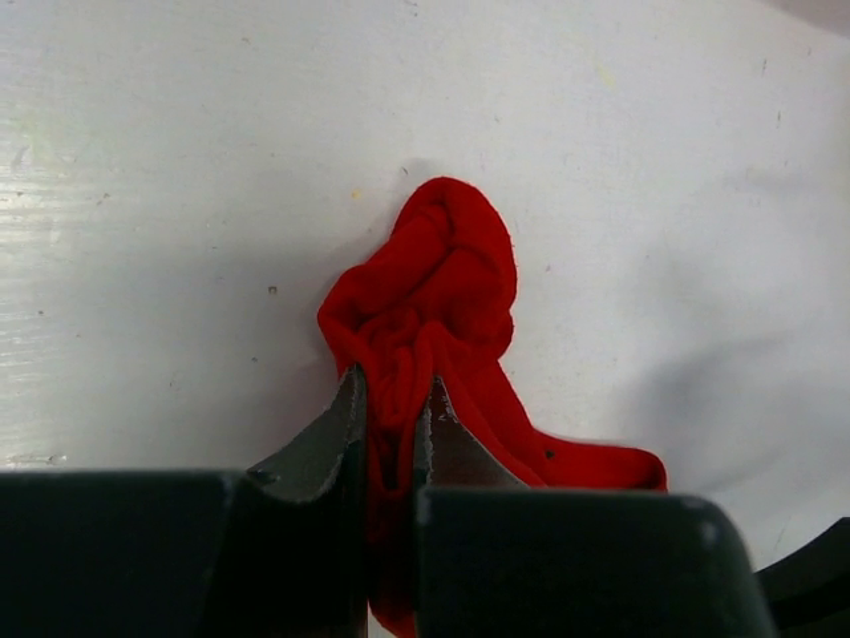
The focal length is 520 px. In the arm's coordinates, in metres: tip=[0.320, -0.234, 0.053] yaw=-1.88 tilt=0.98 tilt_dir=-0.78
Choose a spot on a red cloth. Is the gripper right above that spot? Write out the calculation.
Red cloth: at (417, 313)
Spot straight below the gripper: (342, 367)
Error right in the image ≈ 0.016 m
Error up in the image ≈ 0.020 m
Image right, in the arm's axes = (cos(yaw), sin(yaw)) = (cos(-1.88), sin(-1.88)) = (-0.304, -0.953)
Image up, in the arm's axes = (-sin(yaw), cos(yaw)) = (0.953, -0.304)
Move = error right × image right + error up × image up = 0.016 × (-0.304, -0.953) + 0.020 × (0.953, -0.304) = (0.014, -0.021) m
Target = tip + move = (0.320, -0.234) + (0.014, -0.021) = (0.334, -0.255) m
Distance to move = √(0.014² + (-0.021)²) = 0.025 m
Lined up (within 0.02 m)? 0.025 ≥ 0.02, so no
